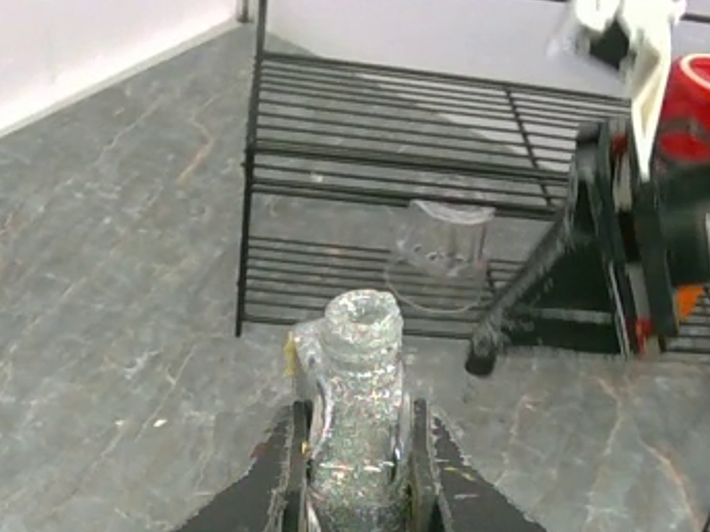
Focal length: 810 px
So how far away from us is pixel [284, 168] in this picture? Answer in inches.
Somewhere near 30.8 in.
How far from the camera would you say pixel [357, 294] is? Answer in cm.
The depth is 12.8 cm.
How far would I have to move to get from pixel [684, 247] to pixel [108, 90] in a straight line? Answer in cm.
Straight line: 68.4 cm.
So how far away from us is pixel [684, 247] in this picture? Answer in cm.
Maybe 34.5 cm.
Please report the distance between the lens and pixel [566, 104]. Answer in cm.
It's roughly 87.0 cm from the lens.
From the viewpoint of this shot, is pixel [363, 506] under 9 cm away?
nope
